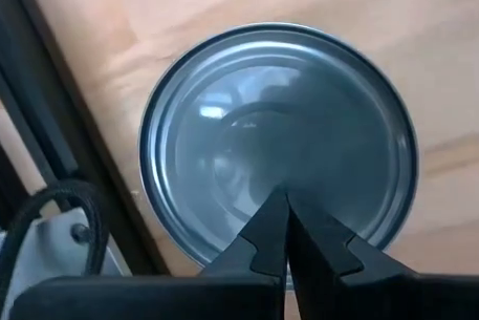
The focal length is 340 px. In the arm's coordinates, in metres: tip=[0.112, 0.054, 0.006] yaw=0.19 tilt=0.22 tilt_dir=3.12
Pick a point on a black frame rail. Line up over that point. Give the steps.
Black frame rail: at (18, 79)
Going straight down, the gripper lands at: (297, 185)
Offset right in the image ≈ -0.104 m
Offset up in the image ≈ 0.039 m
Image right, in the arm's axes = (cos(yaw), sin(yaw)) = (cos(0.19), sin(0.19)) = (0.982, 0.189)
Image up, in the arm's axes = (-sin(yaw), cos(yaw)) = (-0.189, 0.982)
Move = offset right × image right + offset up × image up = -0.104 × (0.982, 0.189) + 0.039 × (-0.189, 0.982) = (-0.109, 0.019) m
Goal = tip + move = (0.112, 0.054) + (-0.109, 0.019) = (0.003, 0.073) m
Distance to move = √((-0.109)² + 0.019²) = 0.111 m
Lined up to begin with (within 0.02 m)? 0.111 ≥ 0.02, so no
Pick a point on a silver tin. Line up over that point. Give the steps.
Silver tin: at (278, 115)
Going straight down, the gripper lands at: (297, 185)
Offset right in the image ≈ -0.006 m
Offset up in the image ≈ 0.028 m
Image right, in the arm's axes = (cos(yaw), sin(yaw)) = (cos(0.19), sin(0.19)) = (0.982, 0.189)
Image up, in the arm's axes = (-sin(yaw), cos(yaw)) = (-0.189, 0.982)
Move = offset right × image right + offset up × image up = -0.006 × (0.982, 0.189) + 0.028 × (-0.189, 0.982) = (-0.011, 0.026) m
Goal = tip + move = (0.112, 0.054) + (-0.011, 0.026) = (0.101, 0.080) m
Distance to move = √((-0.011)² + 0.026²) = 0.028 m
Lined up to begin with (within 0.02 m)? 0.028 ≥ 0.02, so no
